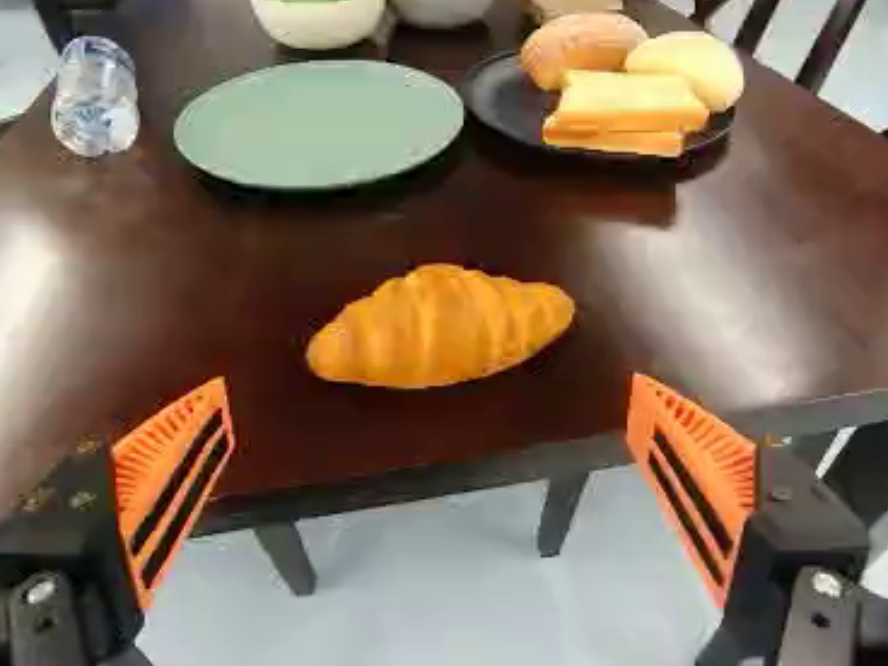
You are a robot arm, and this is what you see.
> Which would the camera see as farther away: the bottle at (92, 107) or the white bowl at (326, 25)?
The white bowl
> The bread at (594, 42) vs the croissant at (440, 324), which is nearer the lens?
The croissant
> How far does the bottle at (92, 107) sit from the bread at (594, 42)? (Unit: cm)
About 46.1 centimeters
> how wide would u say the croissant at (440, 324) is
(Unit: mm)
About 61 millimeters
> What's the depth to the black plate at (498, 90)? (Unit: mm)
About 591 millimeters
